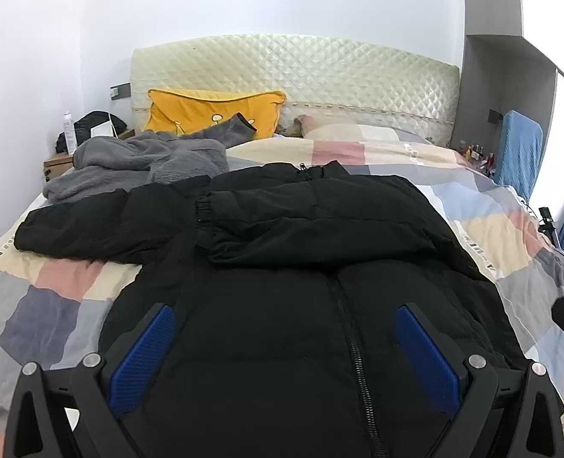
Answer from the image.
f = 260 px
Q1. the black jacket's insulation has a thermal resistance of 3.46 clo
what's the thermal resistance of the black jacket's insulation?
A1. 3.46 clo

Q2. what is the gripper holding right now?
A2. nothing

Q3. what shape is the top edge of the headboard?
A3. gently curved

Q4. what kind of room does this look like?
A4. a bedroom

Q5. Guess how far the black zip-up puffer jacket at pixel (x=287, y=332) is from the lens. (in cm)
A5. ~24.2 cm

